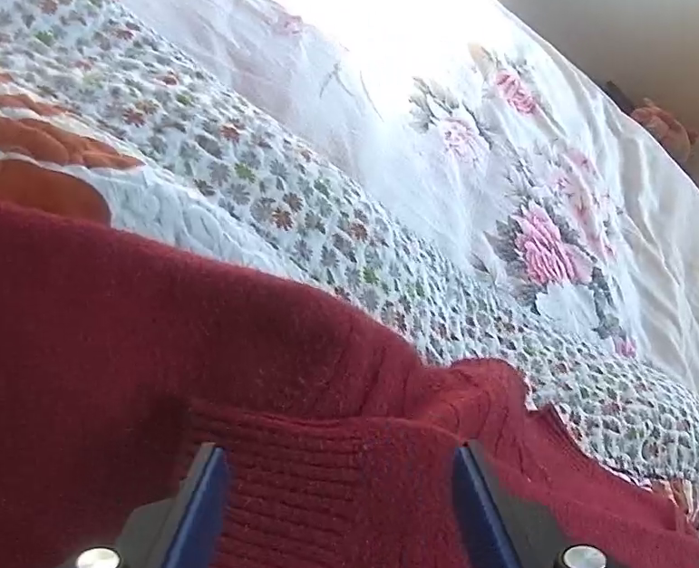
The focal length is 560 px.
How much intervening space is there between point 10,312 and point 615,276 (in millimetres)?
845

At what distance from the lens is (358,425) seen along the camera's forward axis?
0.210 m

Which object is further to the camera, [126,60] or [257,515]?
[126,60]

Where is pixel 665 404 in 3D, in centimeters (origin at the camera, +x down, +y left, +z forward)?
(11.5, -31.4, 48.0)

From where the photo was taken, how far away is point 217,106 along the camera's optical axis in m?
0.329

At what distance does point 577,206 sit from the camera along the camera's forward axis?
2.728 ft

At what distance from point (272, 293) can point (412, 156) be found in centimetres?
49.4

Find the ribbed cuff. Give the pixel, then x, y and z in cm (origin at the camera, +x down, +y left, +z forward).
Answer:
[330,501], at (7.7, 0.7, 18.7)

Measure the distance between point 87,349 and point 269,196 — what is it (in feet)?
0.528

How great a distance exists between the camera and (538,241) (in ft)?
2.435

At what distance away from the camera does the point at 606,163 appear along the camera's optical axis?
958 mm

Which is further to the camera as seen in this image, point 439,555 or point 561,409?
point 561,409

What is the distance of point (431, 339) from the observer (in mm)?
381

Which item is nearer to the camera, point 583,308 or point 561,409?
point 561,409

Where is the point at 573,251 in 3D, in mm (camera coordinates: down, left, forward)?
(-50, -328, 774)

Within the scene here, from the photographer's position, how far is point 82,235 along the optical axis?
18.4cm

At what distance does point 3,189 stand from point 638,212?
3.395 ft

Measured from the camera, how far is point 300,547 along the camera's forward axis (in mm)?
177
